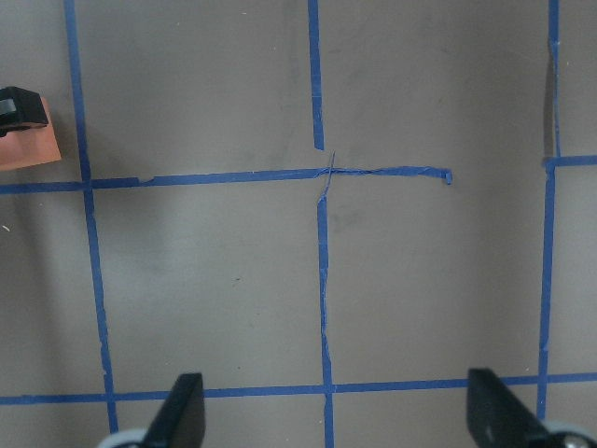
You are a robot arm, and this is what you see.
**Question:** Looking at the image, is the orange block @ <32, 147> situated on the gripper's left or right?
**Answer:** Left

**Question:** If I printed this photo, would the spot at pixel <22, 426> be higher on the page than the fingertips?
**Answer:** No

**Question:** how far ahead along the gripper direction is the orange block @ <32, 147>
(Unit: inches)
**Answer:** 9.4 inches

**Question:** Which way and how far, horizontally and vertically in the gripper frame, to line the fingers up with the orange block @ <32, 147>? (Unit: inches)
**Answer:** Left by 10.1 inches; up by 4.1 inches

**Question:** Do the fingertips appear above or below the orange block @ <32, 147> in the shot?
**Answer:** Below

